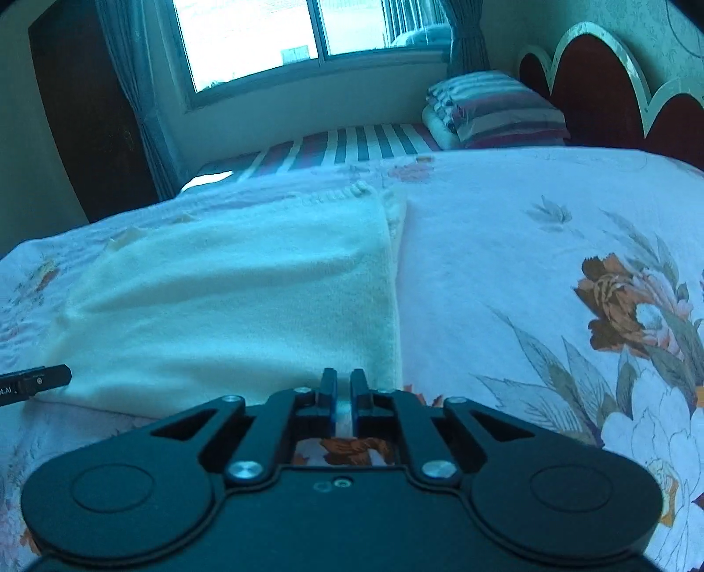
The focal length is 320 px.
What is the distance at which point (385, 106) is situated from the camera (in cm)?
166.1

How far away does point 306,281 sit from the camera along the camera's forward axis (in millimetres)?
235

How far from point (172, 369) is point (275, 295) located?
3.56 inches

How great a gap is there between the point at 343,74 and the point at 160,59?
1136mm

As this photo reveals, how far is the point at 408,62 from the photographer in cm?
149.2

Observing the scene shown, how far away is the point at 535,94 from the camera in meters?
0.987

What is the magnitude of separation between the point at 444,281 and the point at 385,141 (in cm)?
146.1

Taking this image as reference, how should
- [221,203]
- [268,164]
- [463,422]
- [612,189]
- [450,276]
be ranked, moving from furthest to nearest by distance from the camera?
[268,164] > [221,203] > [612,189] > [450,276] > [463,422]

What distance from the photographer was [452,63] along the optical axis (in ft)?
4.648

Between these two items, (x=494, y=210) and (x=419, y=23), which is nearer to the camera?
(x=494, y=210)

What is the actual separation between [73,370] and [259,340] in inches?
7.78

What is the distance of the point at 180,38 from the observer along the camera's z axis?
133.9 cm

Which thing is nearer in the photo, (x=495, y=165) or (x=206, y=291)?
(x=206, y=291)

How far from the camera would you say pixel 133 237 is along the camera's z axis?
0.382 meters

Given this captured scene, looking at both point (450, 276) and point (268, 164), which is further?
point (268, 164)

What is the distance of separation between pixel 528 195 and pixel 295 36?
189.5 centimetres

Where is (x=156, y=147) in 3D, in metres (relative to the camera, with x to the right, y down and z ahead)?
(-1.134, -0.916, 1.597)

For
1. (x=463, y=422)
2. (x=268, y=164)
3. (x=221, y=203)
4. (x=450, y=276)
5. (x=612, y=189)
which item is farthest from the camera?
(x=268, y=164)

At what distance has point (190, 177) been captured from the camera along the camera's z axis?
1.851 m

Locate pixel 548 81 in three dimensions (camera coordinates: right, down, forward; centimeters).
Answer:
(102.1, -108.5, 112.9)

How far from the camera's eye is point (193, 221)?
0.389 m

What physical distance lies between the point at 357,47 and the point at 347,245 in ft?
6.388

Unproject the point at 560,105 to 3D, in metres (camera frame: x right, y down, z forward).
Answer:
(1.040, -0.927, 1.117)
